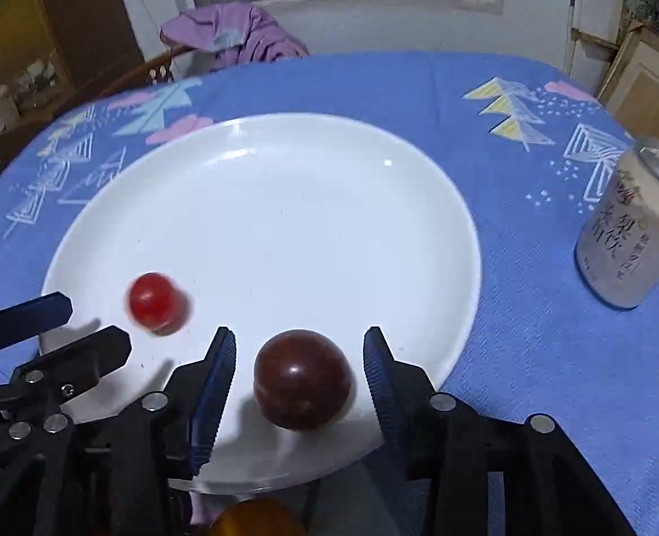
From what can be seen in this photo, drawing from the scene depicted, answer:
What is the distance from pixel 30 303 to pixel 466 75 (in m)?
0.459

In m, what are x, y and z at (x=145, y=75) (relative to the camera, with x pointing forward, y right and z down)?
(0.874, -0.579, -0.612)

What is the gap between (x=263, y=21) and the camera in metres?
0.780

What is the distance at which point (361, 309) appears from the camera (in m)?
0.179

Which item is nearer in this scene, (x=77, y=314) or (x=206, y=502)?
(x=206, y=502)

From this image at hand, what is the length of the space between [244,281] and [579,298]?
0.206m

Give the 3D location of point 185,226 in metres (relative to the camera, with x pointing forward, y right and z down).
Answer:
(0.228, -0.100, -0.029)

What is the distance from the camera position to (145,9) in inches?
36.32

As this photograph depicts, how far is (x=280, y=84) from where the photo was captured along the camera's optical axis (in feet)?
1.187

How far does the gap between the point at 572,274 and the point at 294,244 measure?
182 mm

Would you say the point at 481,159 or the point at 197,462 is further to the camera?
the point at 481,159

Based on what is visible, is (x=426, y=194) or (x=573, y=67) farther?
(x=573, y=67)

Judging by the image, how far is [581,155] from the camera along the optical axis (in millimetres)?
250

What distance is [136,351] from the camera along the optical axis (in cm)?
16.9

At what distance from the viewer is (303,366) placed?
0.396 feet

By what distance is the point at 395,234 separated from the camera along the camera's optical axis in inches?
8.07

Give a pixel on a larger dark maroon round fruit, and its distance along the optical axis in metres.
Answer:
(302, 378), 0.120 metres
